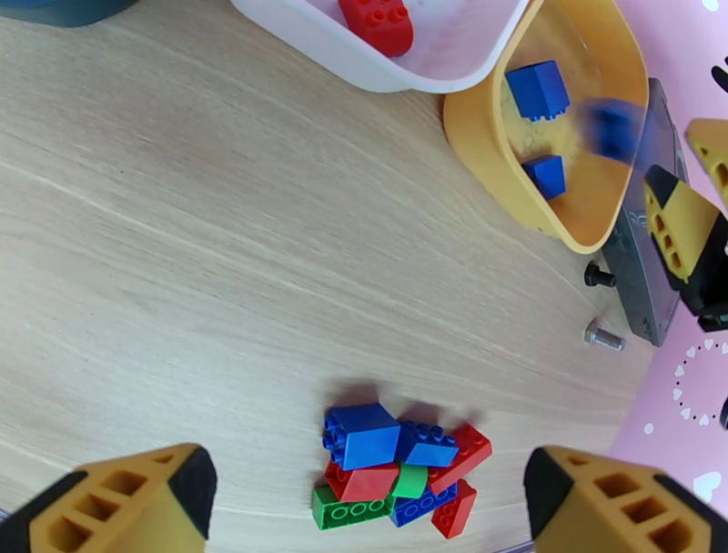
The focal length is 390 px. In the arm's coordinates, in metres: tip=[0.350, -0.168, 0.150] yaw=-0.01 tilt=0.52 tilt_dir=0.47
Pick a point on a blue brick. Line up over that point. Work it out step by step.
Blue brick: at (359, 433)
Where the gripper would land: (256, 314)
Offset right in the picture ≈ 0.051 m
Offset up in the picture ≈ -0.075 m
Picture right, in the arm's axes = (cos(yaw), sin(yaw)) = (cos(-0.01), sin(-0.01)) = (1.000, -0.010)
Picture up, in the arm's axes = (-sin(yaw), cos(yaw)) = (0.010, 1.000)
Move = offset right × picture right + offset up × picture up = 0.051 × (1.000, -0.010) + (-0.075) × (0.010, 1.000) = (0.050, -0.076) m
Goal = tip + move = (0.350, -0.168) + (0.050, -0.076) = (0.400, -0.244) m
Distance to move = √(0.050² + (-0.076)²) = 0.091 m
Lined up already (within 0.02 m)? 0.091 ≥ 0.02, so no
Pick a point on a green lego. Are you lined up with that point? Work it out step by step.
Green lego: at (332, 513)
Where the gripper would land: (256, 314)
Offset right in the picture ≈ 0.033 m
Offset up in the picture ≈ -0.158 m
Picture right, in the arm's axes = (cos(yaw), sin(yaw)) = (cos(-0.01), sin(-0.01)) = (1.000, -0.010)
Picture up, in the arm's axes = (-sin(yaw), cos(yaw)) = (0.010, 1.000)
Move = offset right × picture right + offset up × picture up = 0.033 × (1.000, -0.010) + (-0.158) × (0.010, 1.000) = (0.031, -0.158) m
Goal = tip + move = (0.350, -0.168) + (0.031, -0.158) = (0.381, -0.326) m
Distance to move = √(0.031² + (-0.158)²) = 0.161 m
Lined up (within 0.02 m)? 0.161 ≥ 0.02, so no
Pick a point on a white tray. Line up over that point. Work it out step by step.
White tray: at (460, 35)
Where the gripper would land: (256, 314)
Offset right in the picture ≈ 0.120 m
Offset up in the picture ≈ 0.173 m
Picture right, in the arm's axes = (cos(yaw), sin(yaw)) = (cos(-0.01), sin(-0.01)) = (1.000, -0.010)
Picture up, in the arm's axes = (-sin(yaw), cos(yaw)) = (0.010, 1.000)
Move = offset right × picture right + offset up × picture up = 0.120 × (1.000, -0.010) + 0.173 × (0.010, 1.000) = (0.122, 0.172) m
Goal = tip + move = (0.350, -0.168) + (0.122, 0.172) = (0.472, 0.004) m
Distance to move = √(0.122² + 0.172²) = 0.211 m
Lined up already (within 0.02 m)? 0.211 ≥ 0.02, so no
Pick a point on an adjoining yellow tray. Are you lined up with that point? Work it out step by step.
Adjoining yellow tray: at (585, 35)
Where the gripper would land: (256, 314)
Offset right in the picture ≈ 0.301 m
Offset up in the picture ≈ 0.245 m
Picture right, in the arm's axes = (cos(yaw), sin(yaw)) = (cos(-0.01), sin(-0.01)) = (1.000, -0.010)
Picture up, in the arm's axes = (-sin(yaw), cos(yaw)) = (0.010, 1.000)
Move = offset right × picture right + offset up × picture up = 0.301 × (1.000, -0.010) + 0.245 × (0.010, 1.000) = (0.303, 0.242) m
Goal = tip + move = (0.350, -0.168) + (0.303, 0.242) = (0.653, 0.074) m
Distance to move = √(0.303² + 0.242²) = 0.388 m
Lined up (within 0.02 m)? 0.388 ≥ 0.02, so no
